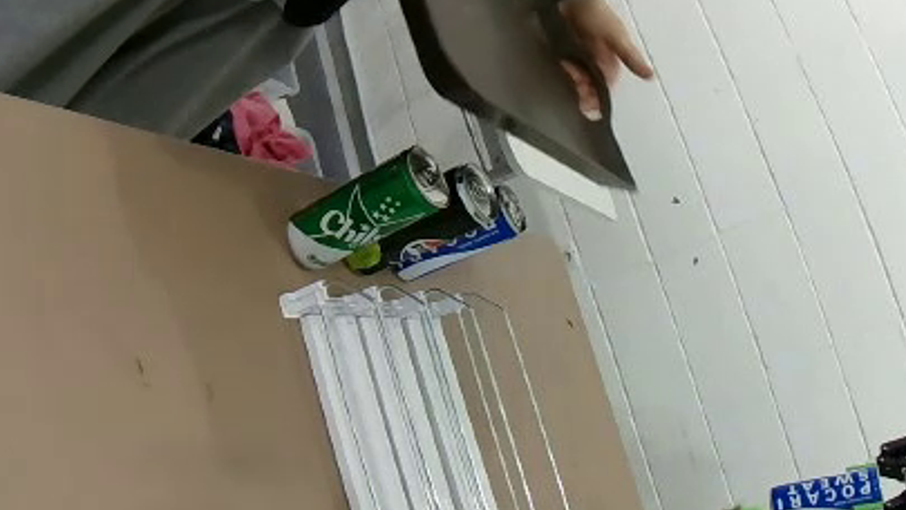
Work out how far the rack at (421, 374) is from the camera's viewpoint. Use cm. 73.2
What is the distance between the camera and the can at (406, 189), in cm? 58.2
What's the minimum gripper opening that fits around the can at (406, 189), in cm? 4.9
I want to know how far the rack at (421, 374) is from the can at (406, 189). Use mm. 212
